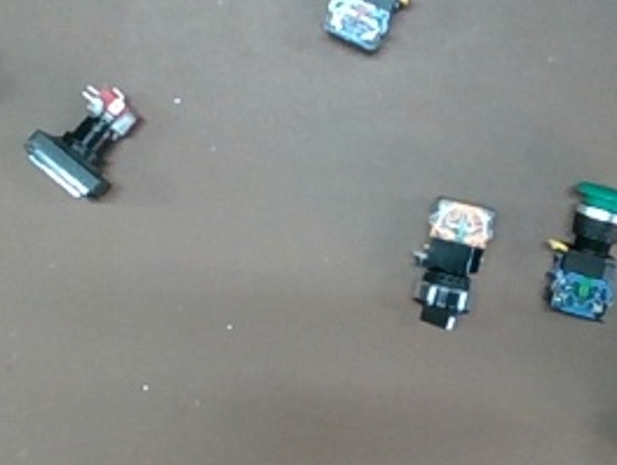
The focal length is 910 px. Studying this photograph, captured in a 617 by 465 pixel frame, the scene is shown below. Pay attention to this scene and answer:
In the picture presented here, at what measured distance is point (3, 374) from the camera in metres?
0.59

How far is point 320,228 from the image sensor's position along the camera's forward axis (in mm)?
562

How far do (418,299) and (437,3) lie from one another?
0.18 m

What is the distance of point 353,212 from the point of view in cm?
55.9

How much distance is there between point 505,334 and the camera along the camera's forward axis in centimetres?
56.0

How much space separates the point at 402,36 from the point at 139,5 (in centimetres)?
16.2

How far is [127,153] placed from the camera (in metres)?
0.57

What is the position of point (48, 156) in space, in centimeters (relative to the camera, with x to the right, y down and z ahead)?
(-15.5, -4.6, 54.1)

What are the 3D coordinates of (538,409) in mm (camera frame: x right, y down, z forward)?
(143, 110, 564)

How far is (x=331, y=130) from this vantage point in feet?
1.82

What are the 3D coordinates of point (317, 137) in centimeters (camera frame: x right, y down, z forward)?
(0.6, -5.9, 55.6)

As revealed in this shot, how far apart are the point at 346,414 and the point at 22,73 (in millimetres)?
294

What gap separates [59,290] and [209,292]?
9.6 centimetres

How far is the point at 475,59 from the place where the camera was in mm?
544

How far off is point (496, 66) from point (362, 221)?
0.12 m

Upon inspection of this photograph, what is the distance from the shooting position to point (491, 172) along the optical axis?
1.806 feet

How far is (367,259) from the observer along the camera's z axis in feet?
1.84

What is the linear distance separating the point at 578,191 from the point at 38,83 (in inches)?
13.34
